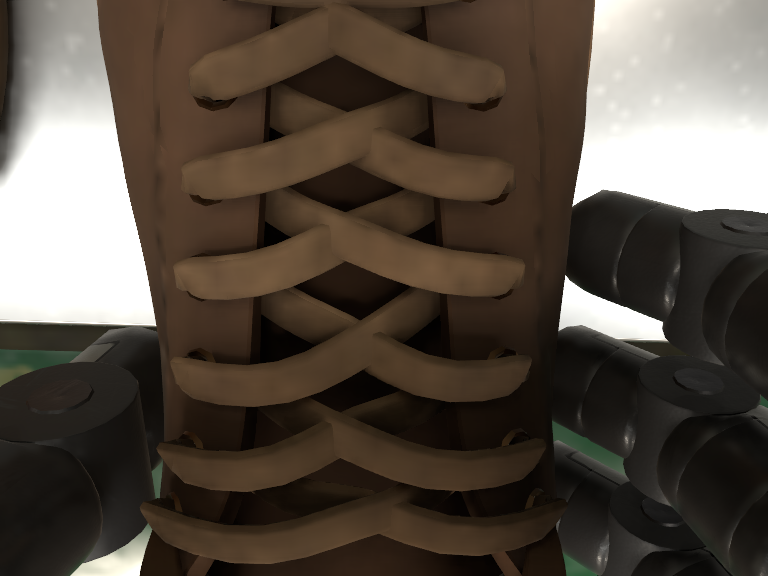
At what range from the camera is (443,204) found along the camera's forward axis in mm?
102

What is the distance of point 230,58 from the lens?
9.5cm

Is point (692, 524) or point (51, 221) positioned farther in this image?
point (51, 221)

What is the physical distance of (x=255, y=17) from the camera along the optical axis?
100mm

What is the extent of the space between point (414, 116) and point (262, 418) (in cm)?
5.0

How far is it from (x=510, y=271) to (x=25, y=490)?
0.253 feet

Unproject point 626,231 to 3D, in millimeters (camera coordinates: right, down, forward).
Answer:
(44, -10, 132)

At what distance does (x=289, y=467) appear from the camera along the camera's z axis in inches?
3.80

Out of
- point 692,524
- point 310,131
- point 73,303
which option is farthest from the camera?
point 73,303

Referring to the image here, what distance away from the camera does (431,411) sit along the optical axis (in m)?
0.103

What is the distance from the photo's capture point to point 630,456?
5.54 inches

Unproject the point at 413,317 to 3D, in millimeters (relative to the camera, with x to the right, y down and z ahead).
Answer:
(4, 4, 101)

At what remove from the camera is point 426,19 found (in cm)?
10.2

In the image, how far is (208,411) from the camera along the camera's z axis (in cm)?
10.2

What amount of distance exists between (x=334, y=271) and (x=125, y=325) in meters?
0.159

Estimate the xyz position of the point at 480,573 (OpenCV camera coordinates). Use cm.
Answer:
(1.5, 4.5, 11.4)

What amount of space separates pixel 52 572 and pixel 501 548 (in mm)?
66

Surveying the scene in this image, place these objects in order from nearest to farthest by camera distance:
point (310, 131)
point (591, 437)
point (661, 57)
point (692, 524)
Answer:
point (310, 131), point (692, 524), point (591, 437), point (661, 57)

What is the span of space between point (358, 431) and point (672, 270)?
6.4 cm

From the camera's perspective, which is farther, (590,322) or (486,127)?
(590,322)

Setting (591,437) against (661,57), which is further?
(661,57)

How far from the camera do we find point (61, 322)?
24.3cm
